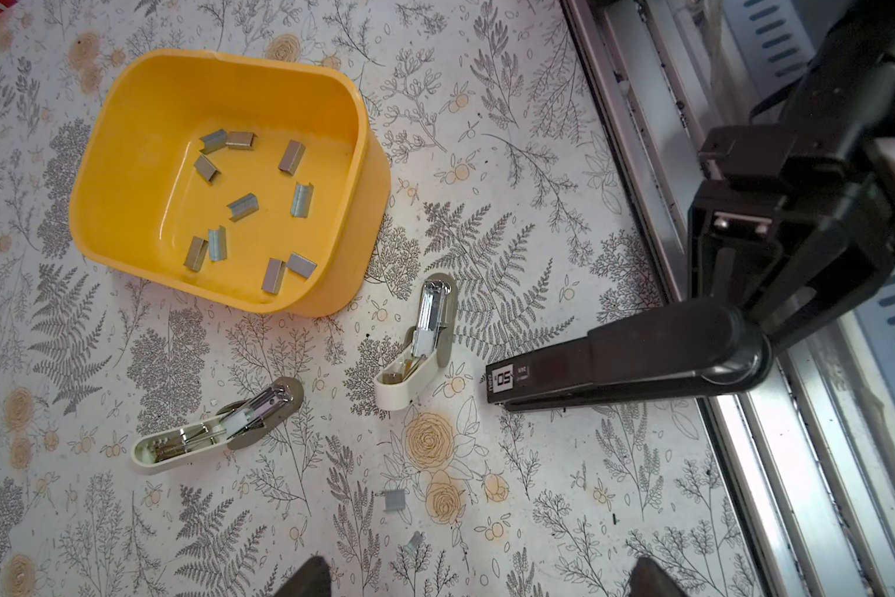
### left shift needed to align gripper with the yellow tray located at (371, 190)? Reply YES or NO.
YES

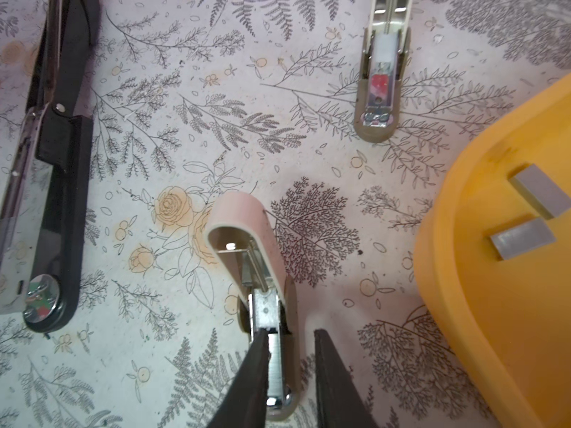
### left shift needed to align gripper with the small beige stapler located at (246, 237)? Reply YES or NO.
YES

